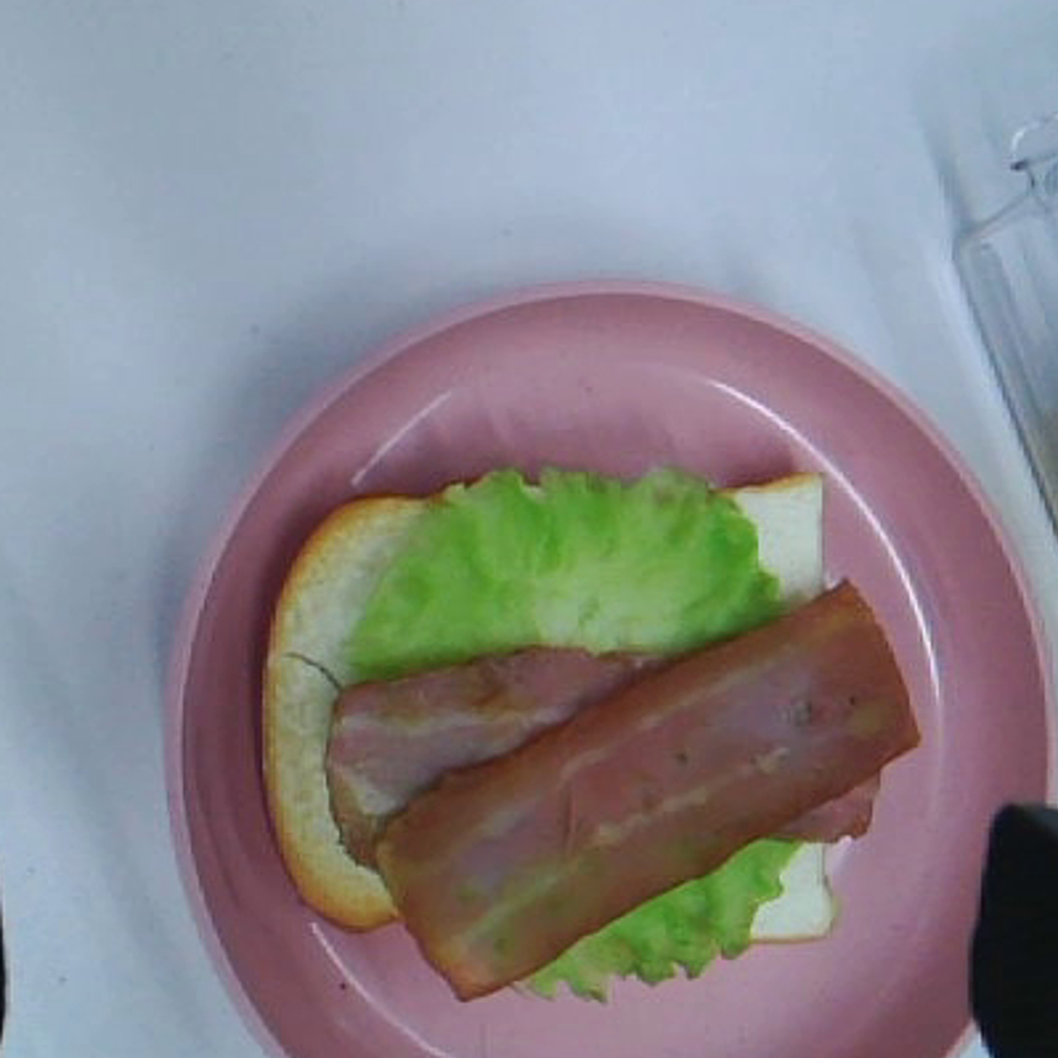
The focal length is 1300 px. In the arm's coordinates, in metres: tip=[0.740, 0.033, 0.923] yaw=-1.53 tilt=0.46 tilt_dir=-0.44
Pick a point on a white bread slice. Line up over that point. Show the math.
White bread slice: at (311, 674)
Where the gripper would land: (298, 739)
Offset right in the image ≈ 0.003 m
Offset up in the image ≈ 0.014 m
Image right, in the arm's axes = (cos(yaw), sin(yaw)) = (cos(-1.53), sin(-1.53)) = (0.041, -0.999)
Image up, in the arm's axes = (-sin(yaw), cos(yaw)) = (0.999, 0.041)
Move = offset right * image right + offset up * image up = 0.003 * (0.041, -0.999) + 0.014 * (0.999, 0.041) = (0.014, -0.002) m
Goal = tip + move = (0.740, 0.033) + (0.014, -0.002) = (0.754, 0.031) m
Length of the move = sqrt(0.014^2 + (-0.002)^2) = 0.014 m
Lined up to begin with (within 0.02 m)? 0.014 < 0.02, so yes
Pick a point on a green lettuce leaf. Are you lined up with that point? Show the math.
Green lettuce leaf: at (547, 552)
Where the gripper would land: (298, 739)
Offset right in the image ≈ 0.054 m
Offset up in the image ≈ 0.041 m
Image right, in the arm's axes = (cos(yaw), sin(yaw)) = (cos(-1.53), sin(-1.53)) = (0.041, -0.999)
Image up, in the arm's axes = (-sin(yaw), cos(yaw)) = (0.999, 0.041)
Move = offset right * image right + offset up * image up = 0.054 * (0.041, -0.999) + 0.041 * (0.999, 0.041) = (0.043, -0.052) m
Goal = tip + move = (0.740, 0.033) + (0.043, -0.052) = (0.783, -0.019) m
Length of the move = sqrt(0.043^2 + (-0.052)^2) = 0.067 m
Lined up (within 0.02 m)? 0.067 >= 0.02, so no
